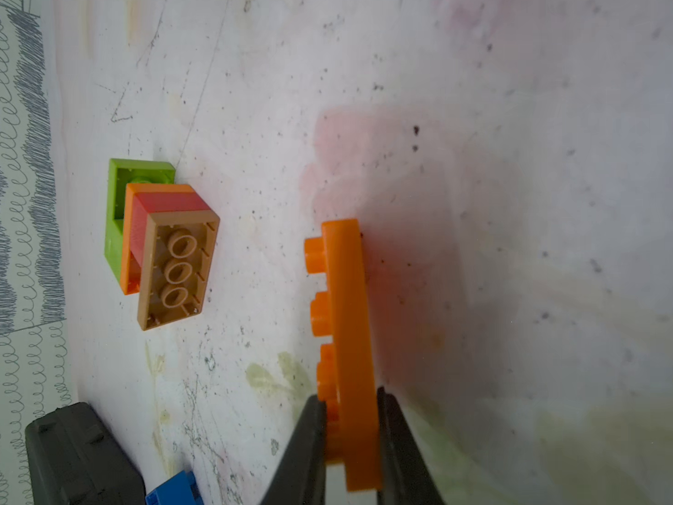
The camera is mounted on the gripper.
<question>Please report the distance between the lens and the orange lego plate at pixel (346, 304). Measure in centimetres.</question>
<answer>Close to 7.7 centimetres.</answer>
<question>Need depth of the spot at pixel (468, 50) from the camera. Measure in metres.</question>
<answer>That's 0.076 metres.</answer>
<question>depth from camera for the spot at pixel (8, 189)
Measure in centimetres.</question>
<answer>I'd say 44.1 centimetres.</answer>
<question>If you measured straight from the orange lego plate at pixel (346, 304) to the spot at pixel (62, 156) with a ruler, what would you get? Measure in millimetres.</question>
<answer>Roughly 497 millimetres in a straight line.</answer>
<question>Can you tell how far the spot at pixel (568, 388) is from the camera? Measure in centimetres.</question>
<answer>Estimated at 7.2 centimetres.</answer>
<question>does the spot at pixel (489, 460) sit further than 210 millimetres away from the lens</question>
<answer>No.</answer>
